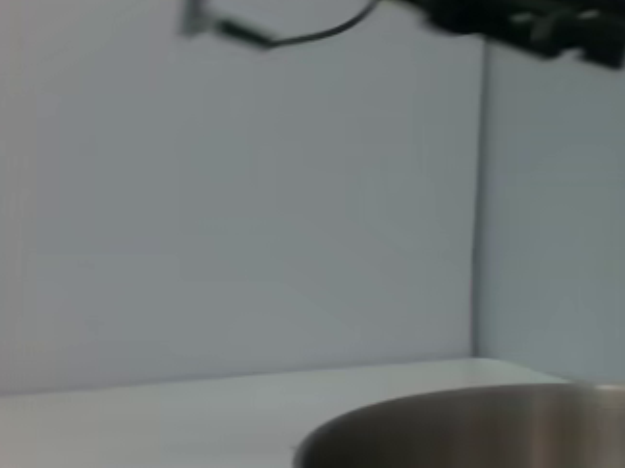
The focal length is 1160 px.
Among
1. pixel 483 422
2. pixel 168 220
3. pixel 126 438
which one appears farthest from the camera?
pixel 168 220

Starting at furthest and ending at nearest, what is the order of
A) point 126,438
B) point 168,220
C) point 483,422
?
point 168,220 > point 126,438 > point 483,422

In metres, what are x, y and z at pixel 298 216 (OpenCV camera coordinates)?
(-0.011, -0.014, 0.911)

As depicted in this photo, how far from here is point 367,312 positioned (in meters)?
0.94

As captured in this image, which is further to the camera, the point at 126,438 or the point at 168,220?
the point at 168,220

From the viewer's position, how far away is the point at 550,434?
427 mm

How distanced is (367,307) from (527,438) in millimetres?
520

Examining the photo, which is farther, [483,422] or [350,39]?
[350,39]

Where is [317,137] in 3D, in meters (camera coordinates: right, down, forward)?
(0.004, -0.075, 0.911)

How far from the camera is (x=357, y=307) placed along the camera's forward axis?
940mm

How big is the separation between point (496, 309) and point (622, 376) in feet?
0.48

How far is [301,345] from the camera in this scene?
922 millimetres

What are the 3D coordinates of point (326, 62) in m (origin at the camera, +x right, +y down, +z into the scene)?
(0.011, -0.134, 0.909)

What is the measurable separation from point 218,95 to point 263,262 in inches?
5.22

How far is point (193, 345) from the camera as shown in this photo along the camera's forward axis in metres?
0.89

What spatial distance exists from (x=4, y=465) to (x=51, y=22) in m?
0.31

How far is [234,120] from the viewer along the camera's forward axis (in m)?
0.88

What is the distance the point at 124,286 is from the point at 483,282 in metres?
0.31

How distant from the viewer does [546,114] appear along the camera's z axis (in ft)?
3.00

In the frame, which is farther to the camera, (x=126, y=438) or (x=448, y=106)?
(x=448, y=106)

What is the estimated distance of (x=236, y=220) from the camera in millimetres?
890

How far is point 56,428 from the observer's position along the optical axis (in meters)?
0.75

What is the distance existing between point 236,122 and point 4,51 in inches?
6.70
